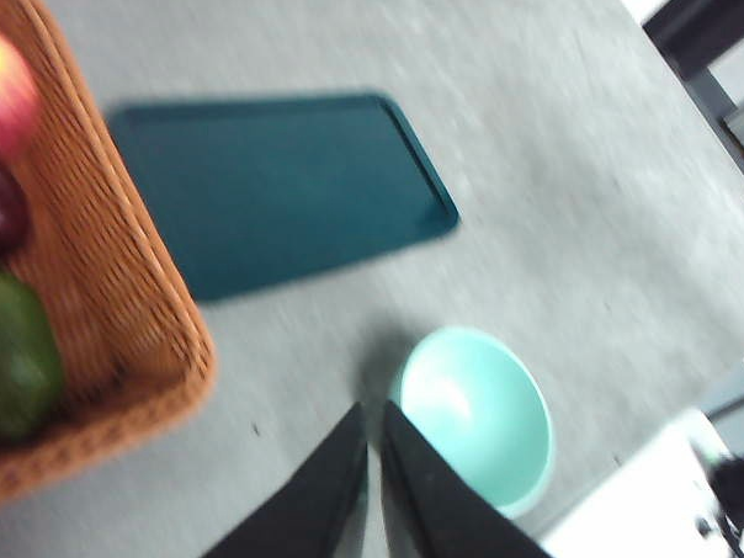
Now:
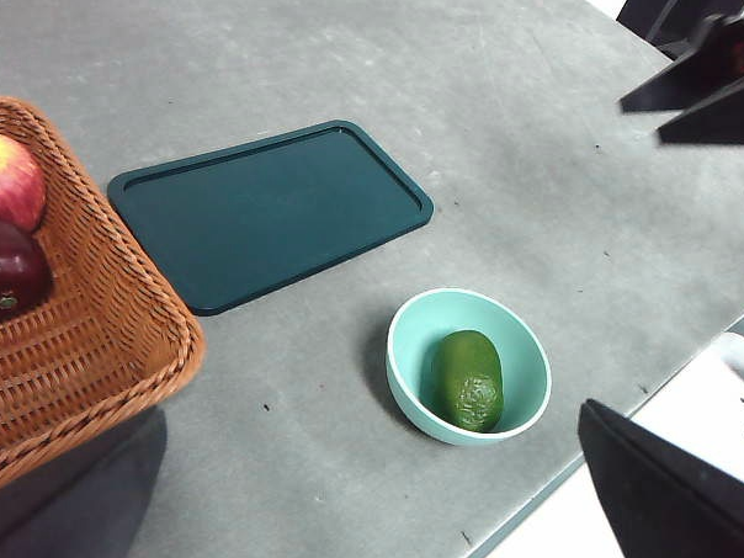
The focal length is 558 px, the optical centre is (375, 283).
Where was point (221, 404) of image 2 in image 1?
[208, 419]
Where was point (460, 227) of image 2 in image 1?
[478, 248]
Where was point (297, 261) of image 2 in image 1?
[311, 257]
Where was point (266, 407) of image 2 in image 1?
[256, 430]
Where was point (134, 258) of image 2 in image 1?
[145, 239]
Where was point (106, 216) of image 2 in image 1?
[116, 174]
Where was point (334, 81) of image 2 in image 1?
[376, 39]
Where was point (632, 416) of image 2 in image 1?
[603, 488]
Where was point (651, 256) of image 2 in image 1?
[644, 317]
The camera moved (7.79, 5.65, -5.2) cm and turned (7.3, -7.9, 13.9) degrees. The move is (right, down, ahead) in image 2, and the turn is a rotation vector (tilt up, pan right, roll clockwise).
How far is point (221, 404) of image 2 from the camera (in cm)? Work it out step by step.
Same point in image 1: (208, 419)
Lens distortion: small
With the camera's turn undone = (208, 419) rotated by (-7.3, 7.9, -13.9) degrees = (329, 520)
Disparity in y = 520 - 404 = 116 px
Pixels from centre = 520 - 283 = 237 px
Depth = (focal length · move down - pixels from centre · move ahead) / disparity = (558 · 5.65 - 237 · (-5.2)) / 116 = (3152.7 - (-1232.4)) / 116 = 4385.1 / 116 = 37.8 cm
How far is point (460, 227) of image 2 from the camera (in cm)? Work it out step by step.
Same point in image 1: (478, 248)
Lens distortion: small
With the camera's turn undone = (478, 248) rotated by (-7.3, 7.9, -13.9) degrees = (556, 285)
Disparity in x = 556 - 460 = 96 px
Pixels from centre = 556 - 375 = 181 px
Depth = (focal length · move right - pixels from centre · move ahead) / disparity = (558 · 7.79 - 181 · (-5.2)) / 96 = (4346.82 - (-941.2)) / 96 = 5288.02 / 96 = 55.1 cm
